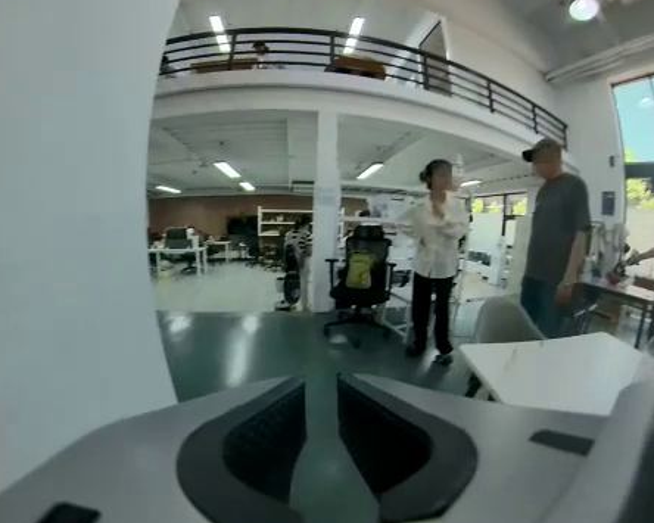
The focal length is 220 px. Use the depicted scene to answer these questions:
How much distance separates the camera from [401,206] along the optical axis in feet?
8.501

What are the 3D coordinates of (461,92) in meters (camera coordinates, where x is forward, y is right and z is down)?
(2.588, 2.056, -2.539)

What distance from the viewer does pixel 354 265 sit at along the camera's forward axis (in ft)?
6.981

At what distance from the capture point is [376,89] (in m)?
2.078

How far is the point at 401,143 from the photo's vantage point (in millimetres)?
3273

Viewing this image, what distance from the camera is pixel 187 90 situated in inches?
69.93

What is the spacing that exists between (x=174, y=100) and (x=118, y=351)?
2665 mm

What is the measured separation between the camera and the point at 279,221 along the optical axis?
15.460 feet

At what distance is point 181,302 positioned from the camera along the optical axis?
279.8cm

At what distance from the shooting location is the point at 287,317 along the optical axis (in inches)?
96.11

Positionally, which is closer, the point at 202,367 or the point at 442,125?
the point at 202,367

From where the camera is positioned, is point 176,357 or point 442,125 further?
point 442,125

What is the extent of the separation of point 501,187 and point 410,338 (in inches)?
176.22

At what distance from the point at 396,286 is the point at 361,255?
0.859m

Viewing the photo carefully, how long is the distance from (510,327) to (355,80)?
2623 mm

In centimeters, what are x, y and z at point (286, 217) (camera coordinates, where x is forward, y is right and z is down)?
(477.4, -88.9, -97.9)

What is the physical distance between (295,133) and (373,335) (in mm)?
3106

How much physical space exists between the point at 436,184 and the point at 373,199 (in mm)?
1376

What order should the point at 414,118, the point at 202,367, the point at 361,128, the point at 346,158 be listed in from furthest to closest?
the point at 346,158
the point at 361,128
the point at 414,118
the point at 202,367

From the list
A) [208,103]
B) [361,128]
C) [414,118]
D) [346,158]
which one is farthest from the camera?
[346,158]

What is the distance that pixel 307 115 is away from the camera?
2.235 metres

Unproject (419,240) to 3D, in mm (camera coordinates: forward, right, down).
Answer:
(1660, 716, -160)
